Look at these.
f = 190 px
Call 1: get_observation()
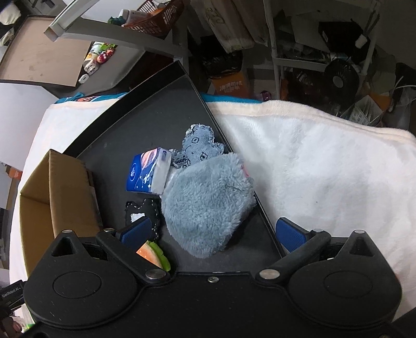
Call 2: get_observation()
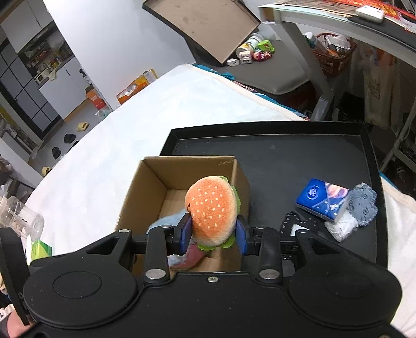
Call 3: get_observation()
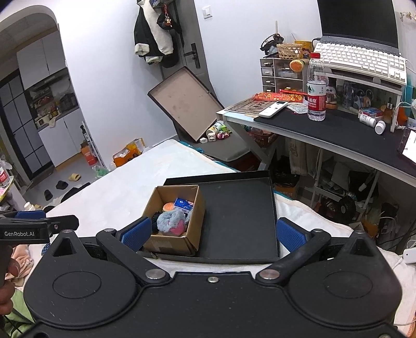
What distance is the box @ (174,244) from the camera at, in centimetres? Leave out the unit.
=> 45.9
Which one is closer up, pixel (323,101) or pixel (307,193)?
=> pixel (323,101)
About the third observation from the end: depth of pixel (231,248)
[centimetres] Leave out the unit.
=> 19.7
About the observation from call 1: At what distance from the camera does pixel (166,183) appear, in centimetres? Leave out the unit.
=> 21.0
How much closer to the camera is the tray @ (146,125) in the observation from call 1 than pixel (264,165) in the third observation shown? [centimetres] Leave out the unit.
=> 76.3
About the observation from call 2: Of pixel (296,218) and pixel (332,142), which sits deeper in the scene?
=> pixel (332,142)
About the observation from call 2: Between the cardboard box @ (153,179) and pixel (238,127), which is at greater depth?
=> pixel (238,127)
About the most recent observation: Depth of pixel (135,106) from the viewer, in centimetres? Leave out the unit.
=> 176.0
